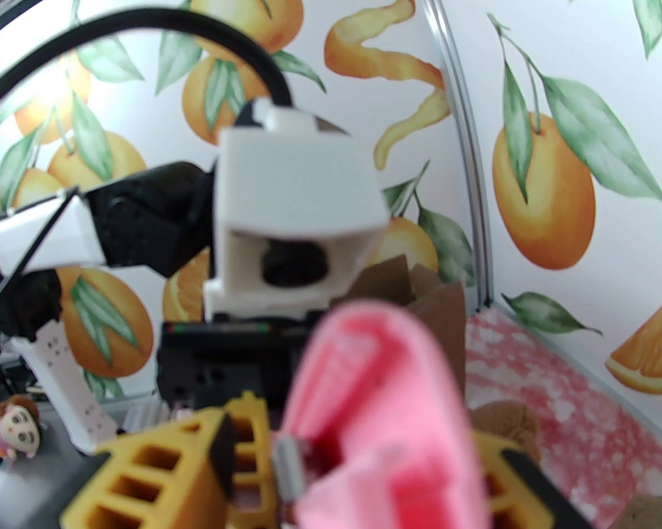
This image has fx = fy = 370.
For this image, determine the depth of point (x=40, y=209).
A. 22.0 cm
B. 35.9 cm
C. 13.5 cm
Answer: A. 22.0 cm
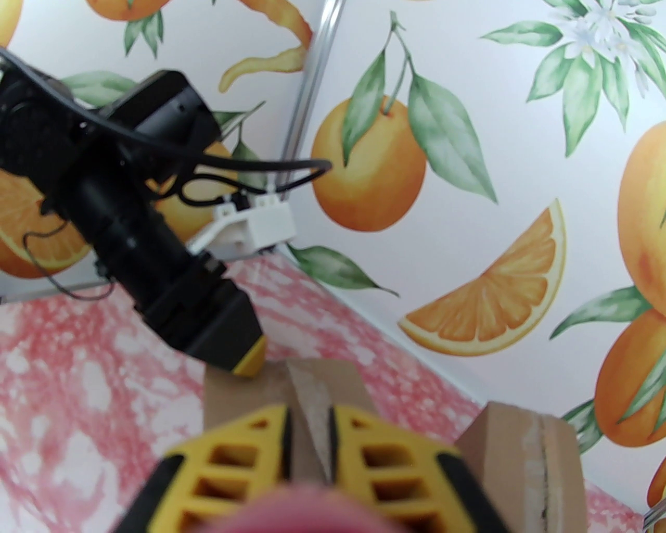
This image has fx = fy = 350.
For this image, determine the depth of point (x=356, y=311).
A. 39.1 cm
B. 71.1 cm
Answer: B. 71.1 cm
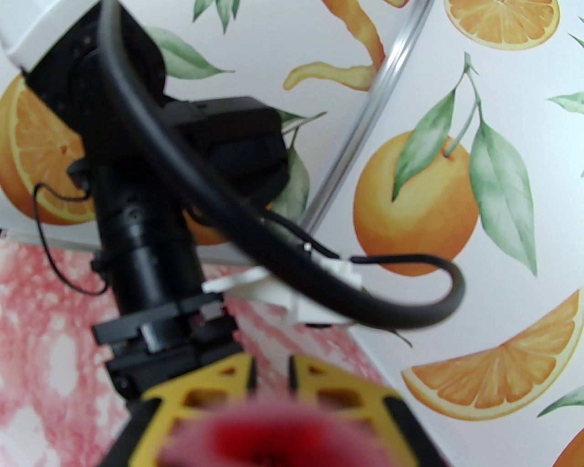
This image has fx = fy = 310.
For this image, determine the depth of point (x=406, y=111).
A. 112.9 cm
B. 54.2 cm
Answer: B. 54.2 cm
